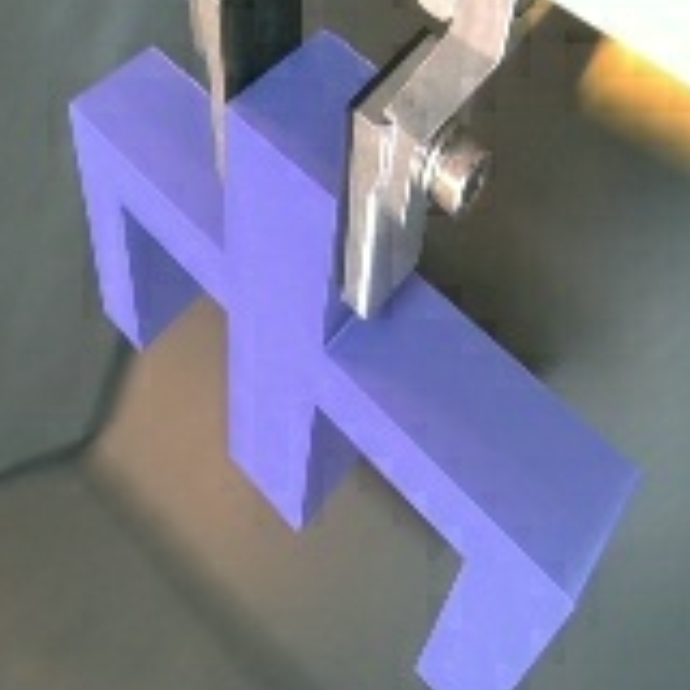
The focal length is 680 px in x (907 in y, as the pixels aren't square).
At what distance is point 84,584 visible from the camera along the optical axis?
0.484 m

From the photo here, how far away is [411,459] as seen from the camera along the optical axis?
14.5cm

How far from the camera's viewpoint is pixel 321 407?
16.3 centimetres

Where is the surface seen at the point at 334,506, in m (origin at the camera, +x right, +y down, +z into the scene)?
(-0.008, 0.082, 0.455)

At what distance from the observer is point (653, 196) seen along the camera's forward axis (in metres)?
0.381

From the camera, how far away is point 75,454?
534mm

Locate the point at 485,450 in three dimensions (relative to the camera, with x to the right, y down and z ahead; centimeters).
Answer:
(2.8, 1.6, 14.2)

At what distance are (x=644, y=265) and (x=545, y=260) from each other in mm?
51

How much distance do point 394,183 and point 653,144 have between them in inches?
12.34

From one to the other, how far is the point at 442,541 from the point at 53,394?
0.301 m

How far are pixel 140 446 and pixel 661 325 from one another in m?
0.361

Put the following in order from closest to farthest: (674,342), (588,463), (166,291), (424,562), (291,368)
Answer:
(588,463) < (291,368) < (166,291) < (674,342) < (424,562)

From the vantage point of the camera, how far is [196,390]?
0.491m

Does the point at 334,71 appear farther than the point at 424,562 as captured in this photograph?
No

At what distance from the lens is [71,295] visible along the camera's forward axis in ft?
1.578

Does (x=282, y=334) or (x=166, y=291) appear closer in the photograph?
(x=282, y=334)

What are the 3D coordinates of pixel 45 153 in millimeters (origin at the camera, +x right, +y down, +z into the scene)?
(-207, -100, 447)

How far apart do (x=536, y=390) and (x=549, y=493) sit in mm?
19

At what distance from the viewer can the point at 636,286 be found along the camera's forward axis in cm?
38.6

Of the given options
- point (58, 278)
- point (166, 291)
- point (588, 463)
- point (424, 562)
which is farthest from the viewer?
point (58, 278)

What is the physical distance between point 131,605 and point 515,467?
0.412 meters

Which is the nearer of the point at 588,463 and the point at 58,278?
the point at 588,463

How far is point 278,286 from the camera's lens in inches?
5.97
